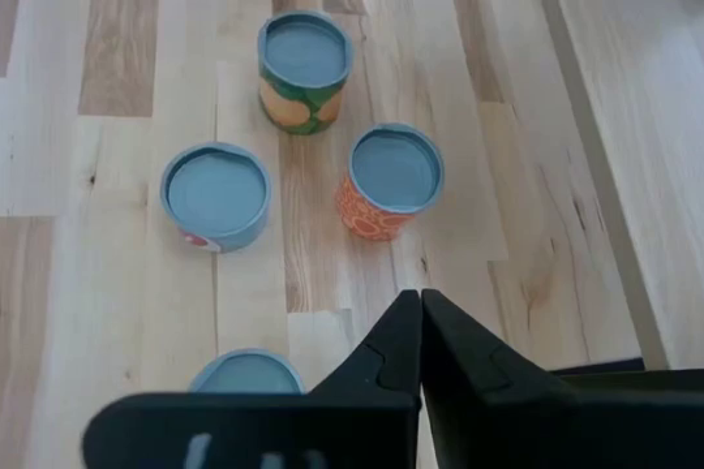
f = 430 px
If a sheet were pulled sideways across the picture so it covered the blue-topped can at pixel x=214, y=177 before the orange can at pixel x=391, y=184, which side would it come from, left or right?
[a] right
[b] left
[b] left

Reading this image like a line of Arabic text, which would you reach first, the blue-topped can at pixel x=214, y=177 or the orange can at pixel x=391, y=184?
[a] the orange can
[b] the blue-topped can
[a] the orange can

